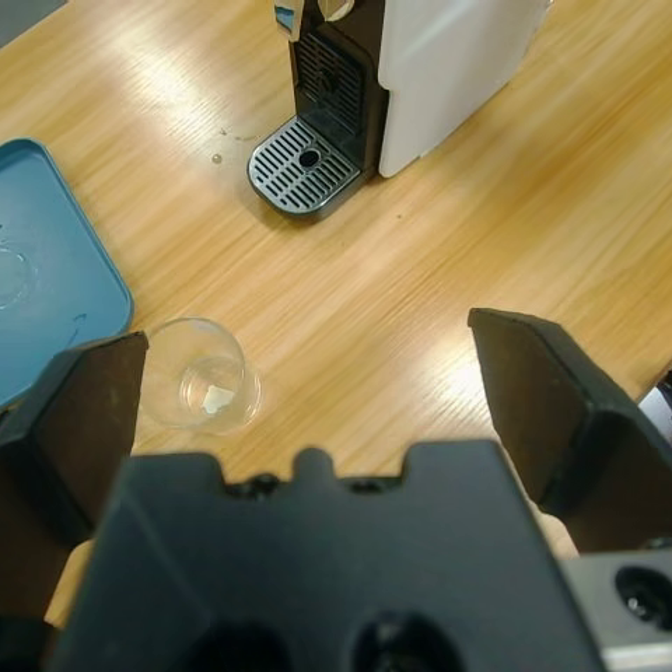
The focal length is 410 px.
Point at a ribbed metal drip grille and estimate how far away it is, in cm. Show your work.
Location: (294, 188)
Edges: (270, 199), (327, 142)
Apparent size = sqrt((327 - 270)^2 + (199 - 142)^2) = 81 px
Real size: about 7.3 cm
Distance = focal length * real size / apparent size = 410 * 7.3 / 81 = 37.0 cm
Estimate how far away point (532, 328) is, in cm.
9.2
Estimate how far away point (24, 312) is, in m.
0.364
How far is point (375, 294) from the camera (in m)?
0.354
